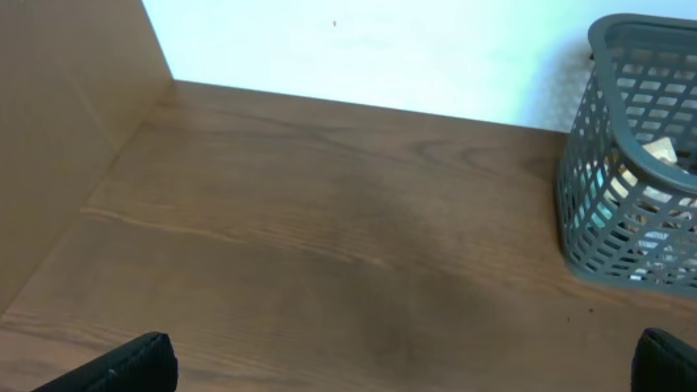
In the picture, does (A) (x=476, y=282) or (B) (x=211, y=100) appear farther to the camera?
(B) (x=211, y=100)

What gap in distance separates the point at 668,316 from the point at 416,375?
0.373 m

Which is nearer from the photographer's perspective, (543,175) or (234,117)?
(543,175)

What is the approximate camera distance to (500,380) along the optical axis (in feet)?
1.727

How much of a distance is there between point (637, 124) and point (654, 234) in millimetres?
245

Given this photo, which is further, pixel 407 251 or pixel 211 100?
pixel 211 100

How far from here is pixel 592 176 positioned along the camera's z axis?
0.509 m

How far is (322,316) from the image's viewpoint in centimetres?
59.1

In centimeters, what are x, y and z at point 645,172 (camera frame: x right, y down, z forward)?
(28.4, -2.2, 38.8)

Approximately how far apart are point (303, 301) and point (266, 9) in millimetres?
500

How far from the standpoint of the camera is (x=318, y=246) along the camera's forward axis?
0.664m

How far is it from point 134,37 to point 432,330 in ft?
2.377

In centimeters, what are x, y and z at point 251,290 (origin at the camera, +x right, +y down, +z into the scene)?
(-13.8, 13.6, 62.3)

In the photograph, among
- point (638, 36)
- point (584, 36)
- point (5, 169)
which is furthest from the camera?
point (584, 36)

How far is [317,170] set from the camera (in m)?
0.763

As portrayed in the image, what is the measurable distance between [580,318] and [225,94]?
0.768 meters

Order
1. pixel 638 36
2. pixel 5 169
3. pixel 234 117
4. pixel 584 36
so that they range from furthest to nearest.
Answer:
pixel 234 117
pixel 584 36
pixel 5 169
pixel 638 36

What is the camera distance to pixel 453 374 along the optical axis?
0.534m

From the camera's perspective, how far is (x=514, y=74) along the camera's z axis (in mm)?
736

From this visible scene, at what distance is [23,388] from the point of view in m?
0.552

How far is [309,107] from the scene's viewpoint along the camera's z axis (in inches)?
34.30

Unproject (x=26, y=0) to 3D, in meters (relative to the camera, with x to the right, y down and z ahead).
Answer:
(-0.418, -0.254, 0.589)

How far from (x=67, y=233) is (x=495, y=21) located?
0.758 m
